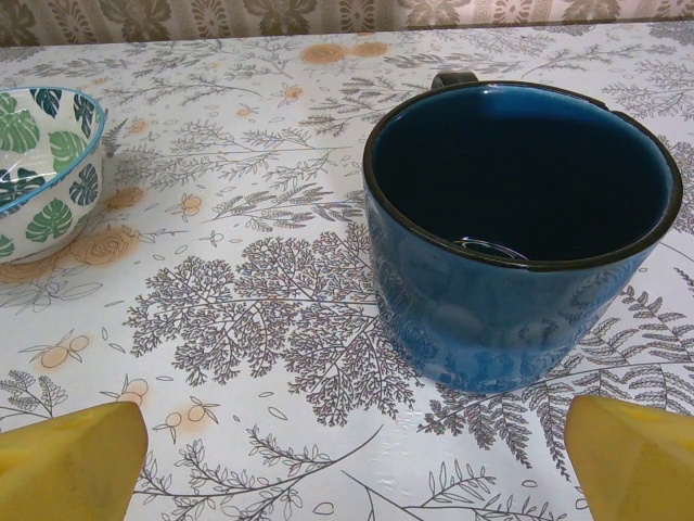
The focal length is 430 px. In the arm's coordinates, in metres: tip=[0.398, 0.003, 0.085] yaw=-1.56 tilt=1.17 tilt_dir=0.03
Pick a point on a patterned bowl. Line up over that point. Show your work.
Patterned bowl: at (51, 125)
Where the gripper would land: (368, 499)
Error right in the image ~ -0.177 m
Error up in the image ~ 0.192 m
Image right, in the arm's axes = (cos(yaw), sin(yaw)) = (cos(-1.56), sin(-1.56)) = (0.011, -1.000)
Image up, in the arm's axes = (-sin(yaw), cos(yaw)) = (1.000, 0.011)
Move = error right * image right + error up * image up = -0.177 * (0.011, -1.000) + 0.192 * (1.000, 0.011) = (0.190, 0.179) m
Goal = tip + move = (0.398, 0.003) + (0.190, 0.179) = (0.588, 0.182) m
Length of the move = sqrt(0.190**2 + 0.179**2) = 0.261 m
Already lined up (within 0.02 m)? 0.261 >= 0.02, so no
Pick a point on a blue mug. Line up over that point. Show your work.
Blue mug: at (522, 200)
Where the gripper would land: (368, 499)
Error right in the image ~ 0.069 m
Error up in the image ~ 0.096 m
Image right, in the arm's axes = (cos(yaw), sin(yaw)) = (cos(-1.56), sin(-1.56)) = (0.011, -1.000)
Image up, in the arm's axes = (-sin(yaw), cos(yaw)) = (1.000, 0.011)
Move = error right * image right + error up * image up = 0.069 * (0.011, -1.000) + 0.096 * (1.000, 0.011) = (0.097, -0.068) m
Goal = tip + move = (0.398, 0.003) + (0.097, -0.068) = (0.495, -0.065) m
Length of the move = sqrt(0.097**2 + (-0.068)**2) = 0.118 m
Already lined up (within 0.02 m)? 0.118 >= 0.02, so no
